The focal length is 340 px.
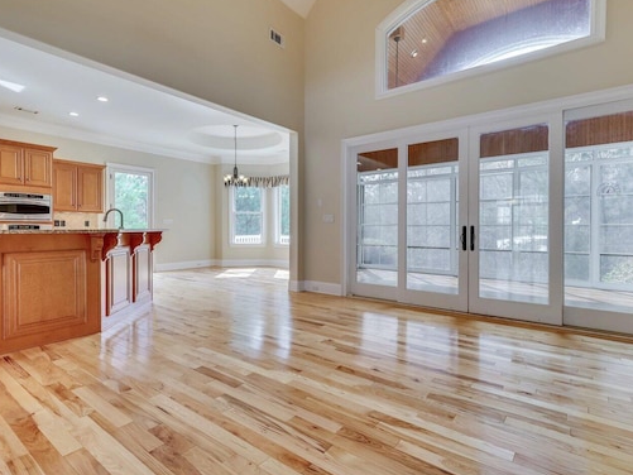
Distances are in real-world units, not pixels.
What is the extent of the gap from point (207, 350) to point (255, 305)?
5.56 ft

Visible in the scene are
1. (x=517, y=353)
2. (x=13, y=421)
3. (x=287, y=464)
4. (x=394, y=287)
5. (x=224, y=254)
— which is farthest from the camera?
(x=224, y=254)

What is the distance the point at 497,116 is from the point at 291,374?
3.46m

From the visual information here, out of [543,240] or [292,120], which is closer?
[543,240]

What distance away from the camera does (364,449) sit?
60.4 inches

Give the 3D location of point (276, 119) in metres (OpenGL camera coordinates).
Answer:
(-0.59, 1.74, -5.03)

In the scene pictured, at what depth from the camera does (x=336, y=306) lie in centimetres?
442

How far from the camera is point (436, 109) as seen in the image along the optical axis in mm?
4170

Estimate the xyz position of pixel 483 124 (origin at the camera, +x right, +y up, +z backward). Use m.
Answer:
(1.92, 1.30, -3.85)

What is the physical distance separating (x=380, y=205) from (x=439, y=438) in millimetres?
3505

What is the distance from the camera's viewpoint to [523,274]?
363cm

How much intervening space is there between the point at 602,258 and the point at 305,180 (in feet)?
12.9

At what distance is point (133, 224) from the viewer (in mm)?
7800

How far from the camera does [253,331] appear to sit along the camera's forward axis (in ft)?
11.0

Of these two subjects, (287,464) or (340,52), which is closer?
(287,464)

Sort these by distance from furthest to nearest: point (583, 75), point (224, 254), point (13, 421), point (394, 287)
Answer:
point (224, 254) → point (394, 287) → point (583, 75) → point (13, 421)

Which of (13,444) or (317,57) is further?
(317,57)

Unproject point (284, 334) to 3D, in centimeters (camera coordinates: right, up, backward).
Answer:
(-30, -93, -326)

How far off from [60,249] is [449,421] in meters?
3.41

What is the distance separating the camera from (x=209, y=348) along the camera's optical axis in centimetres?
288

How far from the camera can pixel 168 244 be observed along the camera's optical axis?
27.1 feet

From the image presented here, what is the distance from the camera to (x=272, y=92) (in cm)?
497

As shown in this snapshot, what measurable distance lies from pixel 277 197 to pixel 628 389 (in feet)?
26.5
